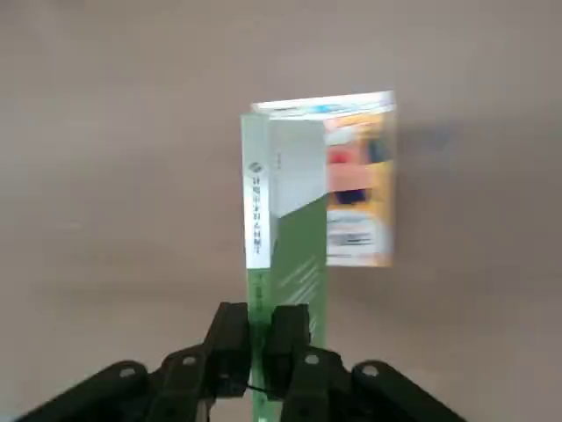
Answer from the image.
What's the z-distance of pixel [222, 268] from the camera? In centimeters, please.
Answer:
Approximately 58.3 cm
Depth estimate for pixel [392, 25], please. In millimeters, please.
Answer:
Approximately 425 mm
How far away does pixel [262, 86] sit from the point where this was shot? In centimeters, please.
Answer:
Approximately 47.9 cm
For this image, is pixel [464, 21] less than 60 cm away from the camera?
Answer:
Yes
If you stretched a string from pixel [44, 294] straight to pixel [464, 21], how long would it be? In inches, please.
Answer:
Approximately 33.7 in
